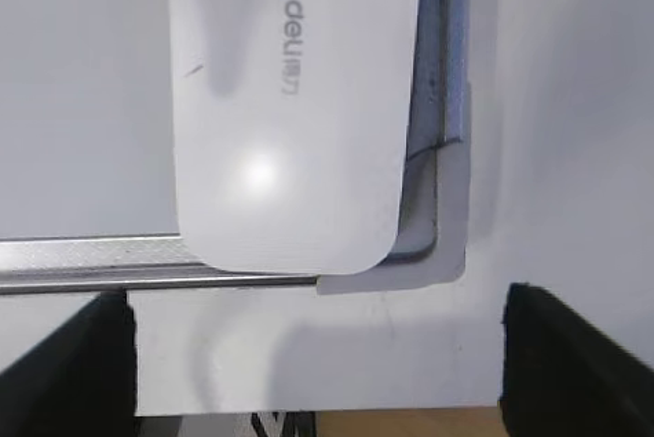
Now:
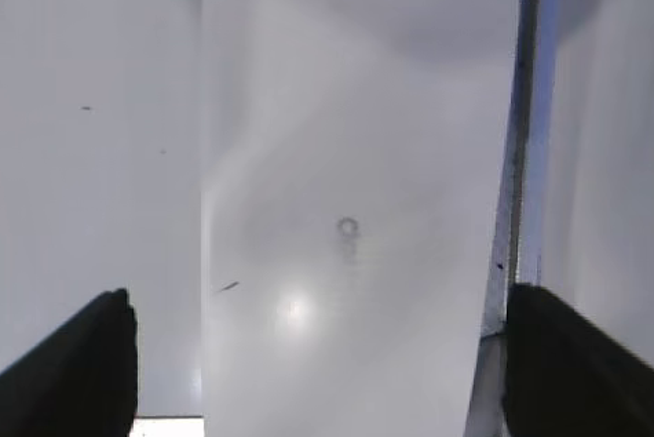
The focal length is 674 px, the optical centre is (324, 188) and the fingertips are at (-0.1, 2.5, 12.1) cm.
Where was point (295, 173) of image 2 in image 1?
out of view
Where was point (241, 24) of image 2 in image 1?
out of view
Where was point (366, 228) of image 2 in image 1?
[309, 12]
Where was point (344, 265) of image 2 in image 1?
[291, 47]
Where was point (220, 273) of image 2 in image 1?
[188, 56]
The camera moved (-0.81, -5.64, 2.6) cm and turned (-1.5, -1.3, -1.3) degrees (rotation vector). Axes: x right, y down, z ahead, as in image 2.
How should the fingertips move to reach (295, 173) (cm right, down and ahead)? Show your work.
In image 1: out of view, so can't triangulate
Depth by eye ≈ 13.9 cm
Right of the camera = (x - centre x) · depth / focal length = (295 - 324) · 13.9 / 674 = -0.6 cm
Down from the camera = (y - centre y) · depth / focal length = (173 - 188) · 13.9 / 674 = -0.3 cm
Offset = (right, down, depth) - fingertips = (-0.6, -0.3, 13.9) - (-0.1, 2.5, 12.1) = (-0.5, -2.8, 1.8) cm
Between the fingers? no
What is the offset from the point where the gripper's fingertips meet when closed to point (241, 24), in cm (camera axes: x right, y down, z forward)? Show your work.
In image 1: out of view, so can't triangulate
Depth by eye ≈ 13.3 cm
Right of the camera = (x - centre x) · depth / focal length = (241 - 324) · 13.3 / 674 = -1.6 cm
Down from the camera = (y - centre y) · depth / focal length = (24 - 188) · 13.3 / 674 = -3.2 cm
Offset = (right, down, depth) - fingertips = (-1.6, -3.2, 13.3) - (-0.1, 2.5, 12.1) = (-1.5, -5.7, 1.2) cm
Between the fingers? no
